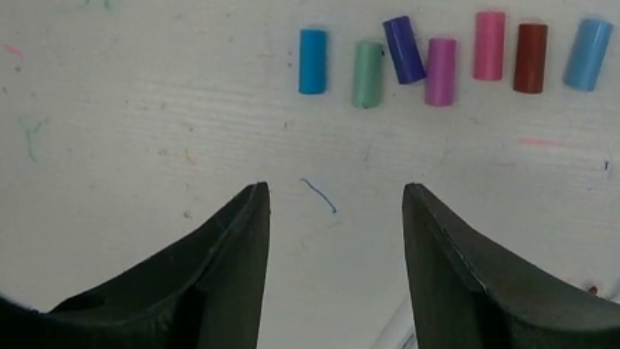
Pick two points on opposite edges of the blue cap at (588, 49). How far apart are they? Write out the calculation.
Real span ≈ 3.0 cm
Opposite edges: (577, 87), (598, 19)
Span in the image = √((598 − 577)² + (87 − 19)²) = 71 px
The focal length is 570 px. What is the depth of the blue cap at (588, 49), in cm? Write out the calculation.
Depth = focal length × real span ÷ span in the image = 570 × 3.0 ÷ 71 = 24.1 cm
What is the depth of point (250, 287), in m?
0.116
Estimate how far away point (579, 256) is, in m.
0.264
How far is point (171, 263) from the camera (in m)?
0.090
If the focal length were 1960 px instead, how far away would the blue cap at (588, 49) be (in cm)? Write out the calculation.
Depth = focal length × real span ÷ span in the image = 1960 × 3.0 ÷ 71 = 82.8 cm
